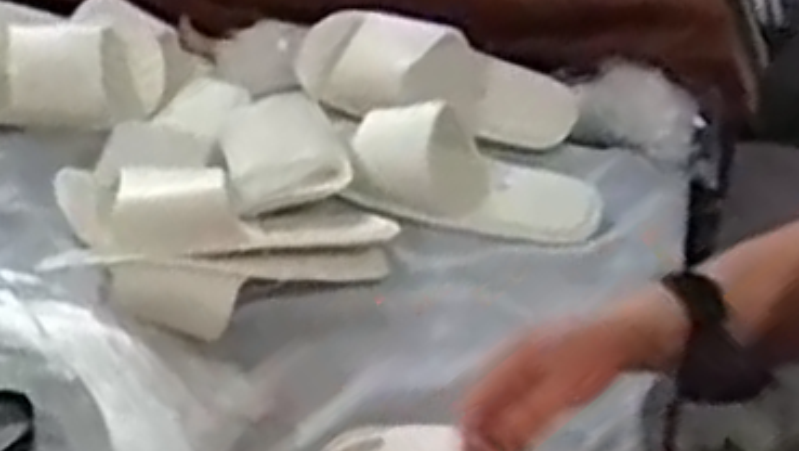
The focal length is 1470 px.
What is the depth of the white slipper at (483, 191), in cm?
122.2
